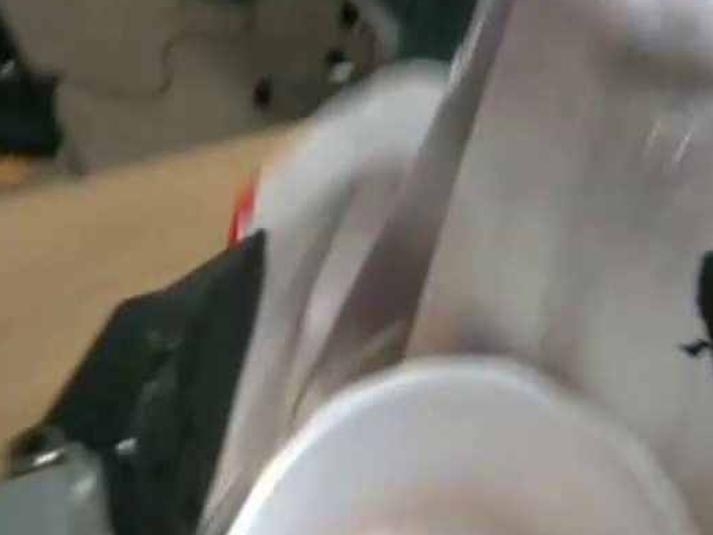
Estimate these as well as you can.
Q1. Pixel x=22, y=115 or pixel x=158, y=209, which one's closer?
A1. pixel x=158, y=209

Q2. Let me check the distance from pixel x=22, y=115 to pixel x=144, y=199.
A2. approximately 4.7 feet

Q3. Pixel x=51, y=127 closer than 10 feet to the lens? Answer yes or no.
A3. yes

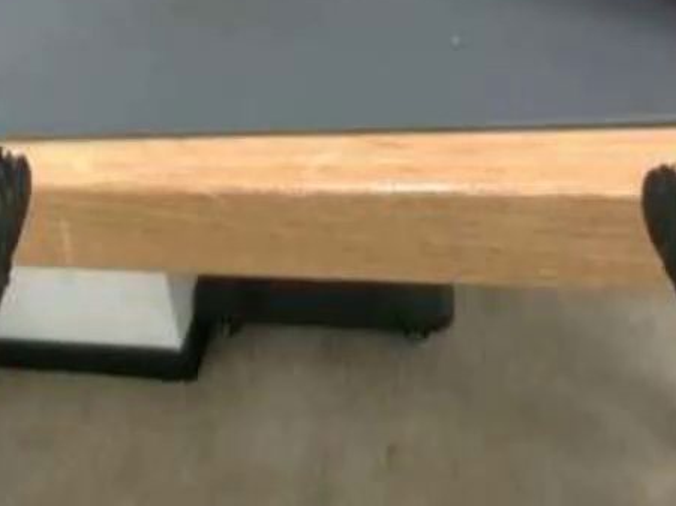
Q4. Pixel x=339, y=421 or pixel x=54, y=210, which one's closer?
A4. pixel x=54, y=210

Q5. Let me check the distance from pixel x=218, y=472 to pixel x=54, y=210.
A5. approximately 3.1 feet

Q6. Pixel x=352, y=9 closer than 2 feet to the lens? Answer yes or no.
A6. yes

